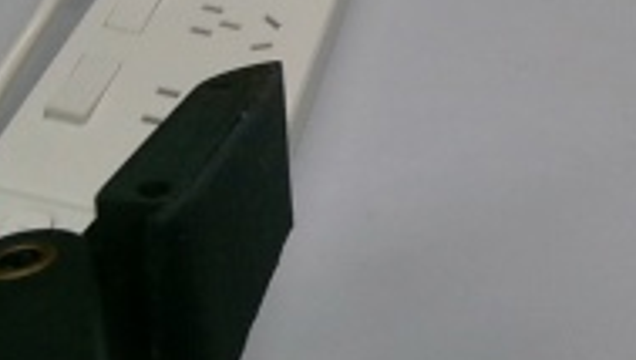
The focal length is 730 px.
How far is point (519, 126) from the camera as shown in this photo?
292 millimetres

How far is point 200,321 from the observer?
7.9cm

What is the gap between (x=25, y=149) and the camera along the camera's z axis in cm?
25.0

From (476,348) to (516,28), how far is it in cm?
15.4

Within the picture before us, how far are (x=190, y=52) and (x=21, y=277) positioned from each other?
8.20 inches

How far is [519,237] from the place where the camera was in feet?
0.865

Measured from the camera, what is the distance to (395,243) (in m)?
0.262

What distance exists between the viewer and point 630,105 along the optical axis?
0.984 ft

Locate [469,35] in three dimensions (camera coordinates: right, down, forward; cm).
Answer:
(6.8, -6.5, 31.9)

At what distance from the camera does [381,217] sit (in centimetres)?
26.7

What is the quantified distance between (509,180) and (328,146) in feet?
0.234

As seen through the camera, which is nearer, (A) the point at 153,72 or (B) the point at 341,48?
(A) the point at 153,72

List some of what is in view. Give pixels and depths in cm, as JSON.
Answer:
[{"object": "white power strip", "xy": [166, 62], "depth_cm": 27.3}]

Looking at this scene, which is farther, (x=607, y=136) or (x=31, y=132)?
(x=607, y=136)

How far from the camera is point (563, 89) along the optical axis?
0.996 feet

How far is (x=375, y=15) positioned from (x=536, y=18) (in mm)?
77

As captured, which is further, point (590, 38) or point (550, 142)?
point (590, 38)

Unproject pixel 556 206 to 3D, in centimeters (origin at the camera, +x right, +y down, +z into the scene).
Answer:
(9.1, 1.1, 27.1)
